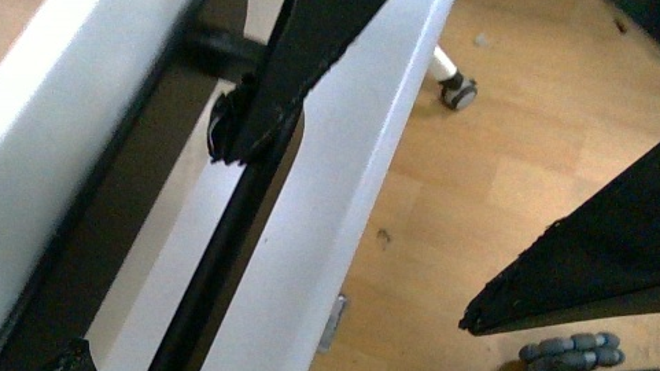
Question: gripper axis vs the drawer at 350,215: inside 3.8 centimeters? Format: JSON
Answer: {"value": false}

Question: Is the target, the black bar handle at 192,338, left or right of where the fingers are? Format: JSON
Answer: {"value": "left"}

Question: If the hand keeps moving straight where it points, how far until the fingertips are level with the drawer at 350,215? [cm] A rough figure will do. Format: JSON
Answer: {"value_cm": 17}

